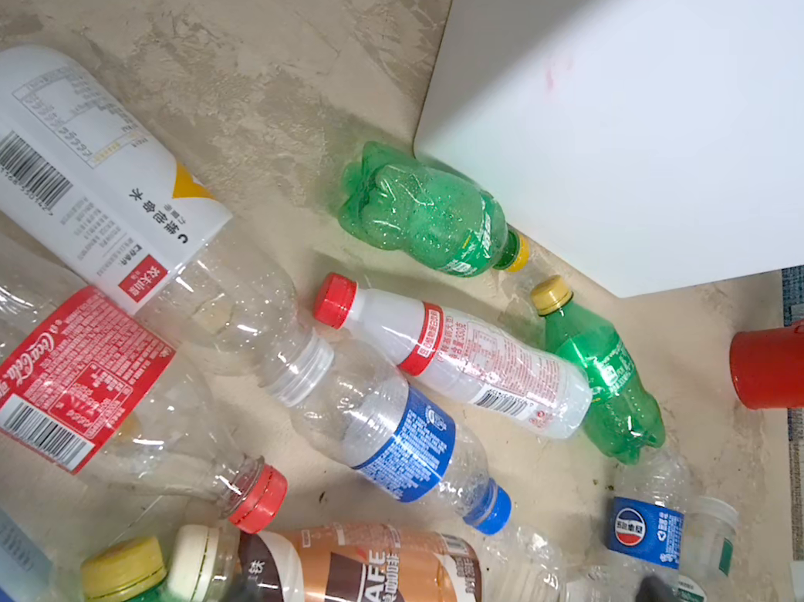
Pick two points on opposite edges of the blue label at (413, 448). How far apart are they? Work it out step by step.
Actual span ≈ 3.7 cm
Endpoints: (393, 435), (446, 470)
Span in pixels = sqrt((446 - 393)^2 + (470 - 435)^2) = 64 px
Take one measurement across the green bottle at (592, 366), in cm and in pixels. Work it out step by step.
Actual span ≈ 15.6 cm
Endpoints: (544, 281), (641, 452)
Span in pixels = sqrt((641 - 544)^2 + (452 - 281)^2) = 197 px
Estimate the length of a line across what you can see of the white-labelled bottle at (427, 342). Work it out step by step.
Actual span ≈ 19.9 cm
Endpoints: (319, 296), (585, 410)
Span in pixels = sqrt((585 - 319)^2 + (410 - 296)^2) = 289 px
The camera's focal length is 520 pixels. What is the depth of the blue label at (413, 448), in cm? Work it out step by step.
Depth = focal length * actual span / span in pixels = 520 * 3.7 / 64 = 30.1 cm
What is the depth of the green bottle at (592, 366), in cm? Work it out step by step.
Depth = focal length * actual span / span in pixels = 520 * 15.6 / 197 = 41.2 cm
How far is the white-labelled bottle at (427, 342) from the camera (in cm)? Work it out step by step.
Depth = focal length * actual span / span in pixels = 520 * 19.9 / 289 = 35.8 cm
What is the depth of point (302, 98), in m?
0.351
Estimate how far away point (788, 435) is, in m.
0.719
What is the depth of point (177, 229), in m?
0.228
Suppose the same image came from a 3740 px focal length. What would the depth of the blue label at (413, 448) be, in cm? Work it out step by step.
Depth = focal length * actual span / span in pixels = 3740 * 3.7 / 64 = 216.2 cm
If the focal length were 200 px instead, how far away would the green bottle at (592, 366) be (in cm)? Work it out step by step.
Depth = focal length * actual span / span in pixels = 200 * 15.6 / 197 = 15.8 cm
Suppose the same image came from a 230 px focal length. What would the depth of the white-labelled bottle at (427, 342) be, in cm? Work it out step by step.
Depth = focal length * actual span / span in pixels = 230 * 19.9 / 289 = 15.8 cm
